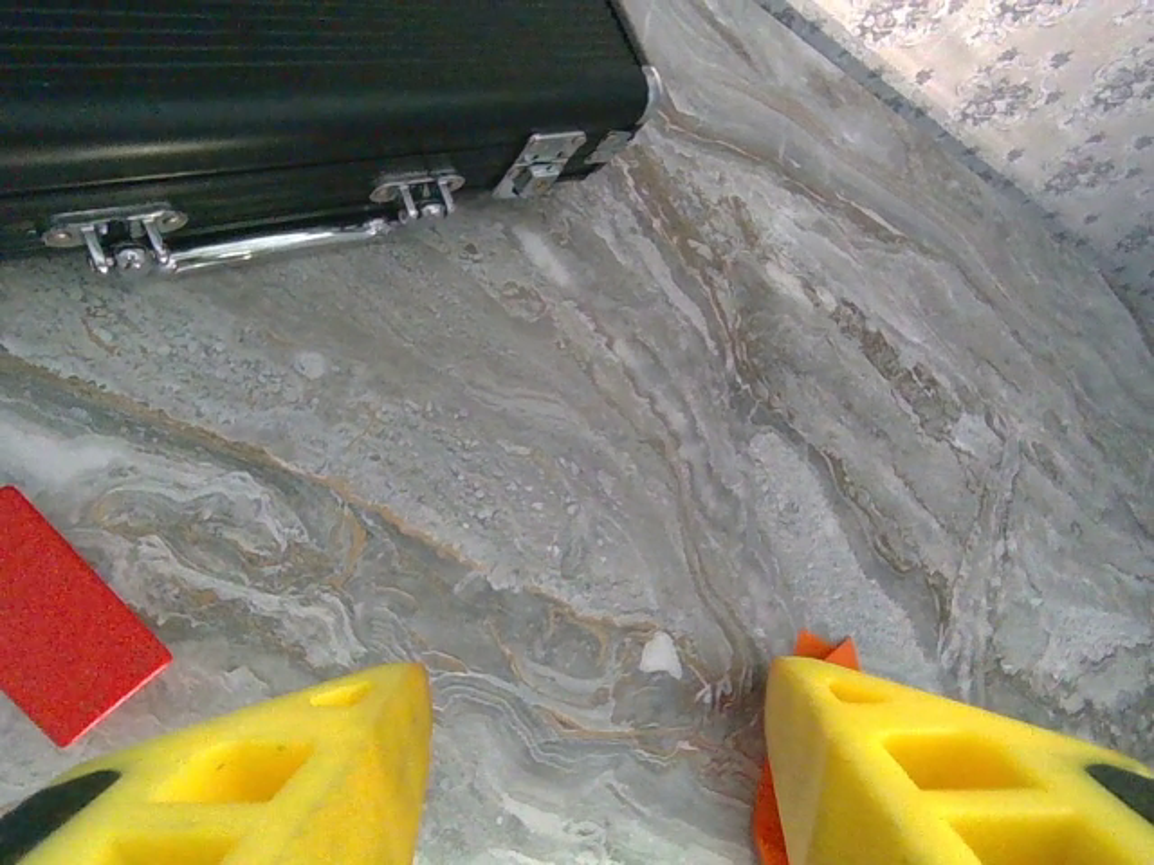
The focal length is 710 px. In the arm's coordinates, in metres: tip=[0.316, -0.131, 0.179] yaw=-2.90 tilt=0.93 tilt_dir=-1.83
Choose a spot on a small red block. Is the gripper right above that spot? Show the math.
Small red block: at (64, 629)
Spot straight below the gripper: (320, 684)
Gap right in the image ≈ -0.070 m
Gap up in the image ≈ 0.014 m
Image right, in the arm's axes = (cos(yaw), sin(yaw)) = (cos(-2.90), sin(-2.90)) = (-0.971, -0.239)
Image up, in the arm's axes = (-sin(yaw), cos(yaw)) = (0.239, -0.971)
Move = gap right × image right + gap up × image up = -0.070 × (-0.971, -0.239) + 0.014 × (0.239, -0.971) = (0.071, 0.003) m
Goal = tip + move = (0.316, -0.131) + (0.071, 0.003) = (0.387, -0.128) m
Distance to move = √(0.071² + 0.003²) = 0.071 m
Lined up (within 0.02 m)? 0.071 ≥ 0.02, so no
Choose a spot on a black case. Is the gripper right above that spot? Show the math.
Black case: at (307, 91)
Spot straight below the gripper: (320, 684)
Gap right in the image ≈ -0.039 m
Gap up in the image ≈ 0.156 m
Image right, in the arm's axes = (cos(yaw), sin(yaw)) = (cos(-2.90), sin(-2.90)) = (-0.971, -0.239)
Image up, in the arm's axes = (-sin(yaw), cos(yaw)) = (0.239, -0.971)
Move = gap right × image right + gap up × image up = -0.039 × (-0.971, -0.239) + 0.156 × (0.239, -0.971) = (0.075, -0.142) m
Goal = tip + move = (0.316, -0.131) + (0.075, -0.142) = (0.391, -0.273) m
Distance to move = √(0.075² + (-0.142)²) = 0.161 m
Lined up (within 0.02 m)? 0.161 ≥ 0.02, so no
